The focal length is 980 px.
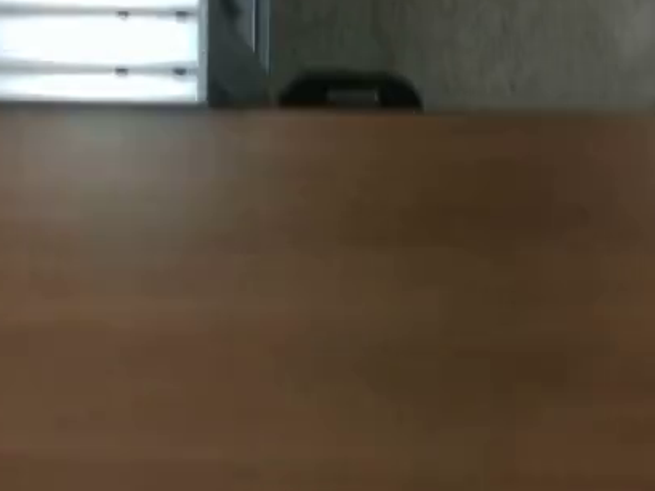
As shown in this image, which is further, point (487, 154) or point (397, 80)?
point (397, 80)

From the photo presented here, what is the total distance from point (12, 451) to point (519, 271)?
1.022 ft

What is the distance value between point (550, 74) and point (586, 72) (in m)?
0.044

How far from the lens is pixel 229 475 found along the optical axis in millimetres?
572

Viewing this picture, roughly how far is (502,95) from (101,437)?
0.816 m

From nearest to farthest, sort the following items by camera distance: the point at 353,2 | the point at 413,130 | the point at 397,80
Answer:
the point at 413,130 → the point at 397,80 → the point at 353,2

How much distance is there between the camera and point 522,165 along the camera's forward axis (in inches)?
21.94

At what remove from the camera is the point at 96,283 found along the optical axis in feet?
1.839

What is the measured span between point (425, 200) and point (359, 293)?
65mm

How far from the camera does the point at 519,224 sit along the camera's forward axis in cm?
56.1

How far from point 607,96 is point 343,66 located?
32.9 centimetres

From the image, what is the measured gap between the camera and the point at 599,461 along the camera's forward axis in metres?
0.576

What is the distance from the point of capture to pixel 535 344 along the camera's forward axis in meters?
0.568

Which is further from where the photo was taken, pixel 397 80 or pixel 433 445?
pixel 397 80

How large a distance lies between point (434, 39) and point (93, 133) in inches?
29.89

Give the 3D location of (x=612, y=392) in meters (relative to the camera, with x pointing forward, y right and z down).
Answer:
(0.572, 0.159, 0.082)

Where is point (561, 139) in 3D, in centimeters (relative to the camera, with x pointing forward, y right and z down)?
(55.6, 13.0, -5.9)

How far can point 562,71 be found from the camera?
1240mm

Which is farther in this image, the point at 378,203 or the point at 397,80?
the point at 397,80

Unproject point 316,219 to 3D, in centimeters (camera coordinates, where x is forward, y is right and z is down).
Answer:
(55.9, -0.6, -1.5)

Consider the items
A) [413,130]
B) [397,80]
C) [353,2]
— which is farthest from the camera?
[353,2]

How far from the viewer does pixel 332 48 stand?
4.046ft

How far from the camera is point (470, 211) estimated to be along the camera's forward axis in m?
0.560
